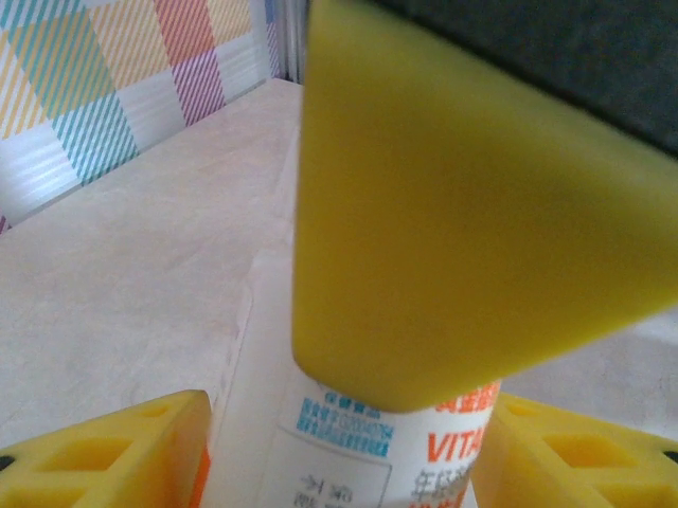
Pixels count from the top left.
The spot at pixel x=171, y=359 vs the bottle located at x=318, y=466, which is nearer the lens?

Pretty sure it's the bottle located at x=318, y=466.

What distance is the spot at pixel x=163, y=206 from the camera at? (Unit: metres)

Close to 0.468m.

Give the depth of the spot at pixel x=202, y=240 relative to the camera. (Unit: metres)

0.430m, roughly.

